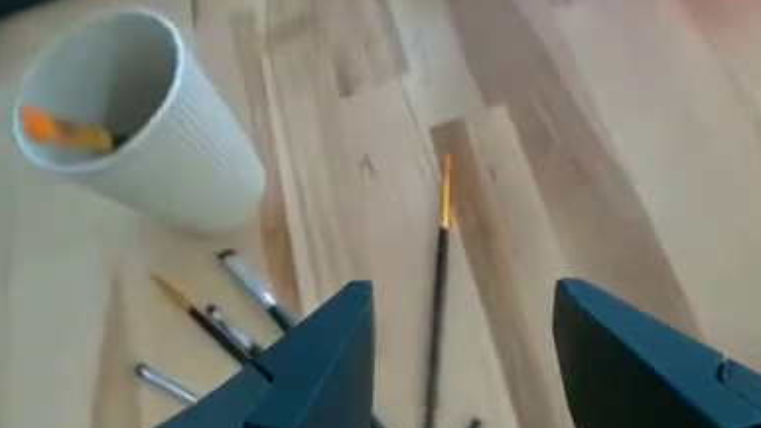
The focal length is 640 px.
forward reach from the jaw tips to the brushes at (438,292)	17.7 centimetres
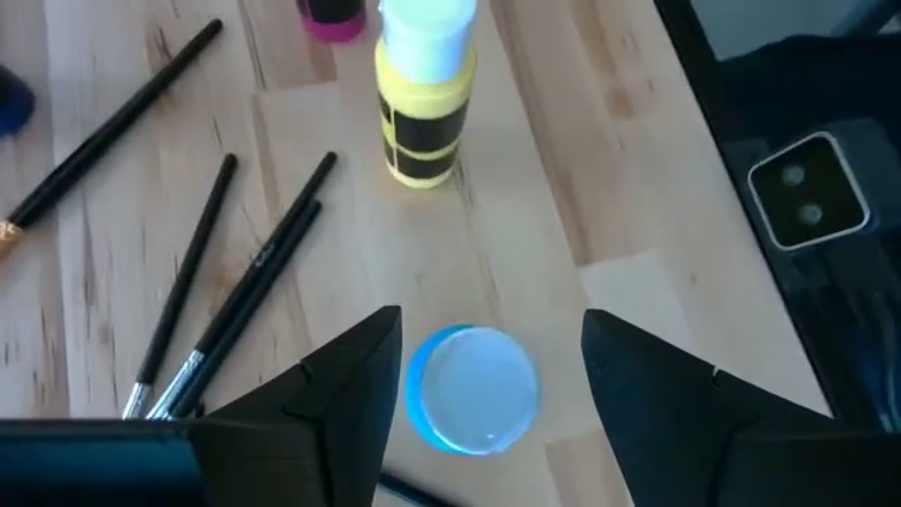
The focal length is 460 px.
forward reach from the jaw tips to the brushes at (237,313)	7.5 centimetres
